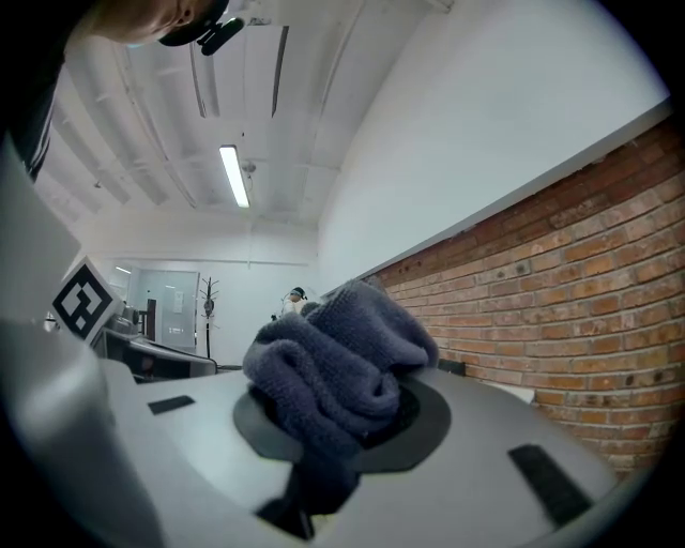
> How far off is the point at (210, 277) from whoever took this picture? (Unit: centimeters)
274 cm.
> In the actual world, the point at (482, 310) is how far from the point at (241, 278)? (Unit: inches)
143 in.
